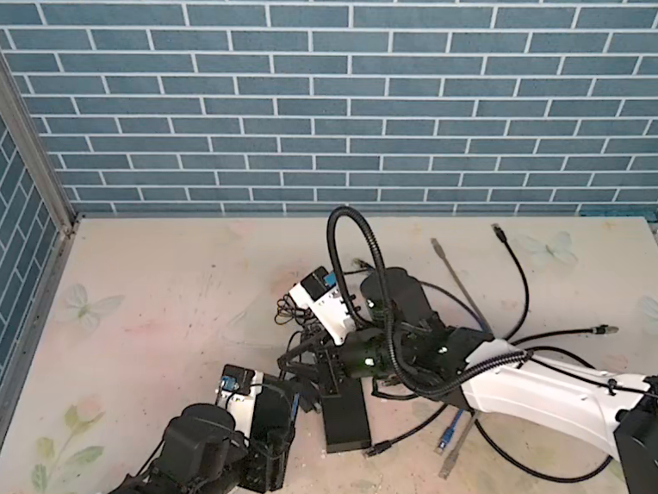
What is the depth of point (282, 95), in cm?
106.9
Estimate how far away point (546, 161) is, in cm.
117.8
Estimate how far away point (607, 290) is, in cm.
113.8
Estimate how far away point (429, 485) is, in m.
0.90
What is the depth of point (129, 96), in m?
1.07
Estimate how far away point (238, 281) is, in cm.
113.6
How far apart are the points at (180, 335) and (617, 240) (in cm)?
84.0
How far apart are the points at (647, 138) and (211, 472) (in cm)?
95.2
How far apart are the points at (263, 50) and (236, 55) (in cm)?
4.4
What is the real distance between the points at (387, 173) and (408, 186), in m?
0.06
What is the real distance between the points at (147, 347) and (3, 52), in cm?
52.3
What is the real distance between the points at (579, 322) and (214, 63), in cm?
75.0
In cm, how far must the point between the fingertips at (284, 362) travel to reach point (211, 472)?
21.2
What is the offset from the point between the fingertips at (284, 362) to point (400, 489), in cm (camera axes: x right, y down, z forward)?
15.9, 18.8, 6.1
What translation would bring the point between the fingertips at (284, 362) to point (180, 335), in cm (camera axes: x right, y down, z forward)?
-19.6, -1.3, 22.8
